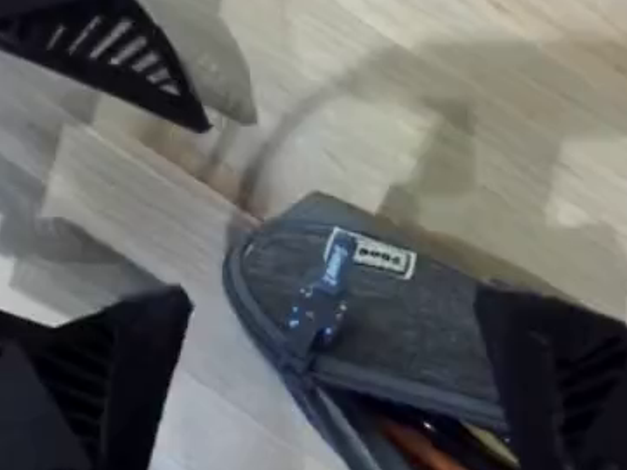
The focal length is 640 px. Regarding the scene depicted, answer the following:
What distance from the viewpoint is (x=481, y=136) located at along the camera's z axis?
0.290m

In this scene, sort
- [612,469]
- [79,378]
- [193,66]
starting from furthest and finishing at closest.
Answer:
[193,66] → [79,378] → [612,469]

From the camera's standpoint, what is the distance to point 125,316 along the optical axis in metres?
0.163

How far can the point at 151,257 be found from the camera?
0.327m

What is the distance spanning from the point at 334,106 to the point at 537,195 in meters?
0.102

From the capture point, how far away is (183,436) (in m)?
0.342

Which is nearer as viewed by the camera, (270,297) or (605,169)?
(270,297)

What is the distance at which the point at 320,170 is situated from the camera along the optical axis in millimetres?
305

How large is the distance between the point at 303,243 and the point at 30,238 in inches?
6.29

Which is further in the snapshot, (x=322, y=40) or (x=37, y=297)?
(x=37, y=297)

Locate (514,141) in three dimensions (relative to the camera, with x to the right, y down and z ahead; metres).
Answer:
(0.091, -0.043, 0.288)

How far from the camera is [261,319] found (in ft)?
0.767

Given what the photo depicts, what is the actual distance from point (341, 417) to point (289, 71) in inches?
6.32

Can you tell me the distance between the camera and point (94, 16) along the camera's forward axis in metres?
0.221

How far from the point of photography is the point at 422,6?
28.5cm

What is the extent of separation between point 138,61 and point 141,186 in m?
0.096

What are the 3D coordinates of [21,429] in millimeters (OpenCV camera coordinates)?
(-55, 37, 119)

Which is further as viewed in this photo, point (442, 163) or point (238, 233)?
point (238, 233)

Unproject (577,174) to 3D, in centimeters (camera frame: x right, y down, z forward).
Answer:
(11.9, -2.7, 28.6)

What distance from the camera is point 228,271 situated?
25.7 cm

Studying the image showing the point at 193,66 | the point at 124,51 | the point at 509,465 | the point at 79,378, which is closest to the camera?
the point at 79,378

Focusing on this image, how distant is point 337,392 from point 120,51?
0.146m
